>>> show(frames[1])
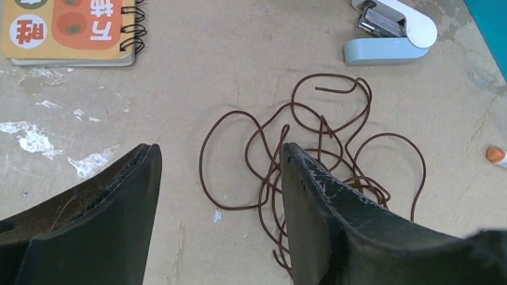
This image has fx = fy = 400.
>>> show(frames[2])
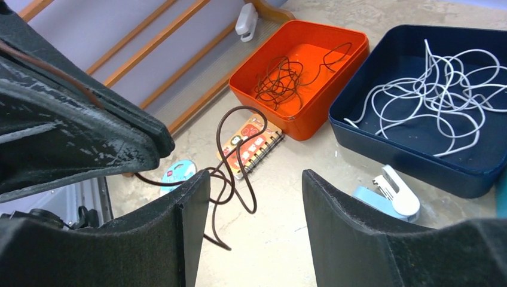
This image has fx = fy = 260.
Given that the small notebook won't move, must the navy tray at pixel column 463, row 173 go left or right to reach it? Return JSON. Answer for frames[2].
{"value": "left"}
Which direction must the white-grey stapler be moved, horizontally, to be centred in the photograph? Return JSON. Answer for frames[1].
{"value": "left"}
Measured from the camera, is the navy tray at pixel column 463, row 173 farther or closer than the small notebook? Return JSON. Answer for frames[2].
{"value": "closer"}
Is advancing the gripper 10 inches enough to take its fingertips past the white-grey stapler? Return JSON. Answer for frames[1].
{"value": true}
